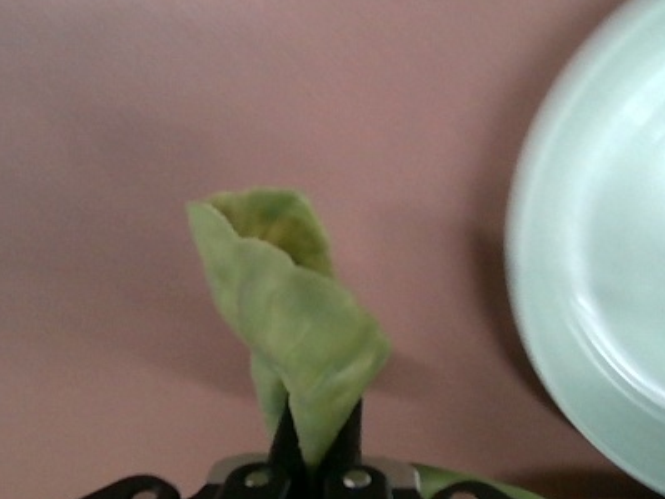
Please tell me the depth of point (534, 154) as seen from the camera. A rough figure will do. Reply in plain English.
Point (534, 154) has a depth from the camera of 0.21 m.
Please tell me the depth of point (514, 112) as seen from the camera. A rough figure will do. Reply in plain English.
Point (514, 112) has a depth from the camera of 0.23 m.
Please tell me the depth of point (327, 254) as seen from the camera. A rough figure will do. Reply in plain English.
Point (327, 254) has a depth from the camera of 0.15 m.
Please tell me the depth of point (480, 394) as seen from the camera. A rough figure will do. Reply in plain English.
Point (480, 394) has a depth from the camera of 0.26 m.
Please tell me the depth of point (259, 446) as seen from the camera. A rough figure will do. Reply in plain English.
Point (259, 446) has a depth from the camera of 0.27 m.
